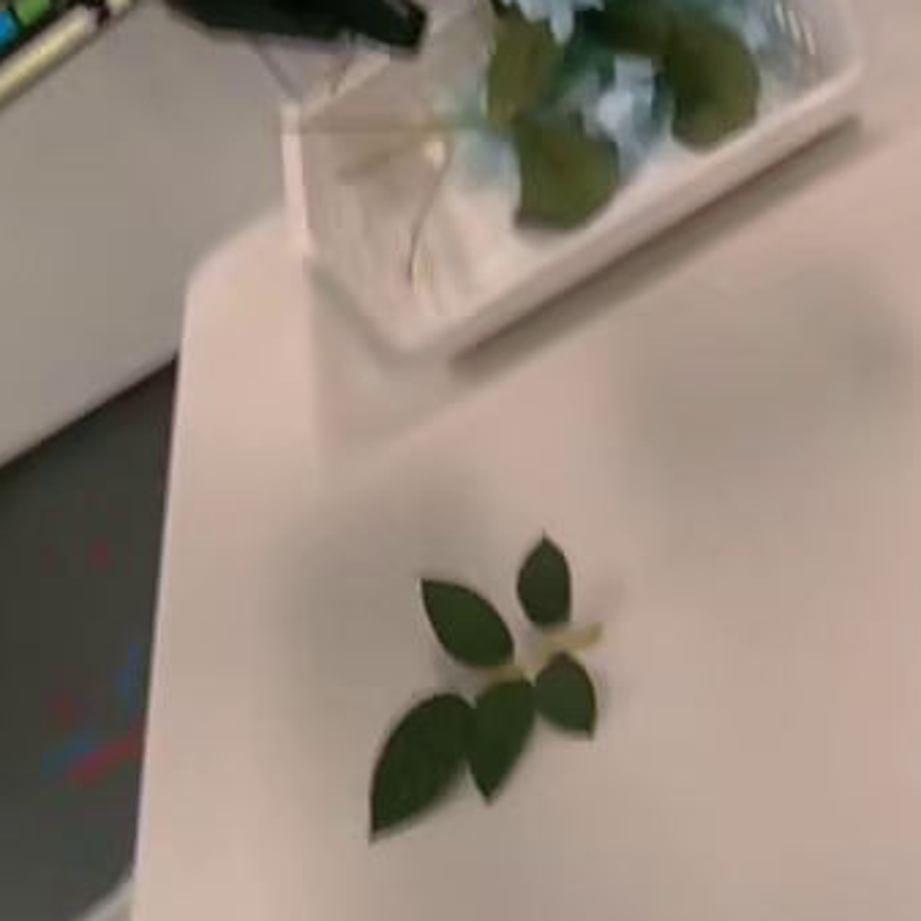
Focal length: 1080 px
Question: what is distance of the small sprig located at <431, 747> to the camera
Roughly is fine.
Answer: Around 49 centimetres.

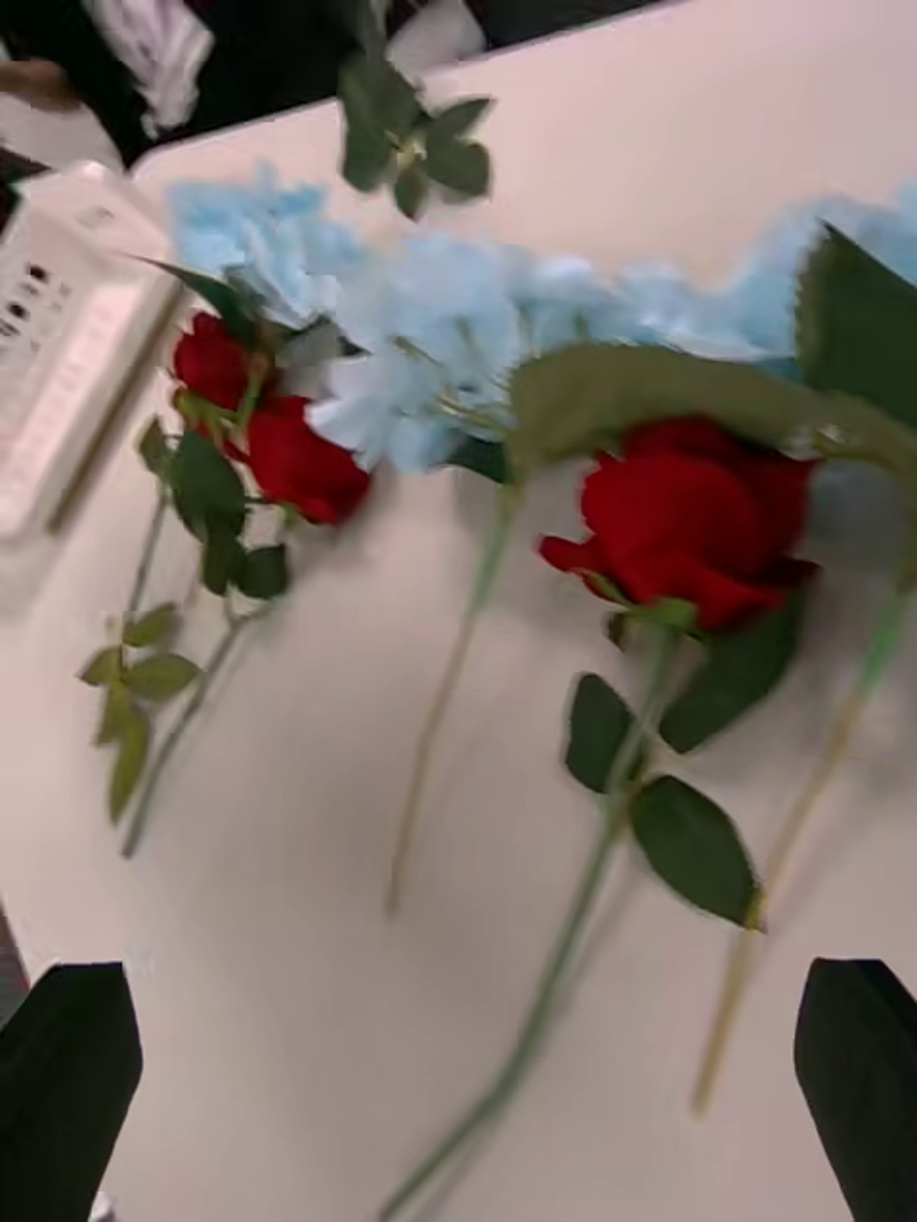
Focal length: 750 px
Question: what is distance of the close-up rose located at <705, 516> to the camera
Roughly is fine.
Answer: Around 23 centimetres.

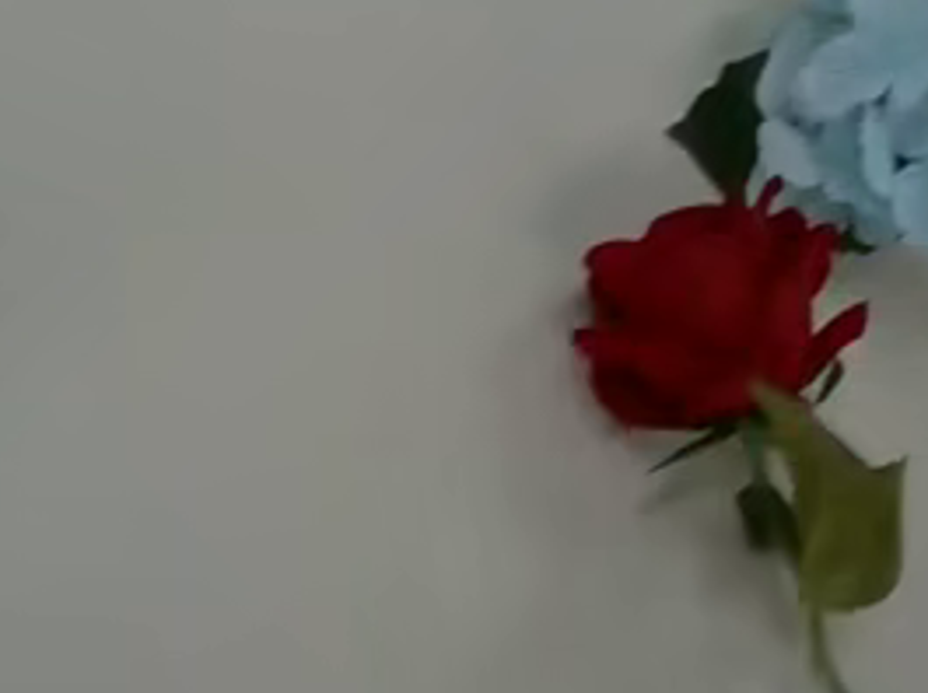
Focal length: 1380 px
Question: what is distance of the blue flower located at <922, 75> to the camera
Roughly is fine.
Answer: Around 43 centimetres.

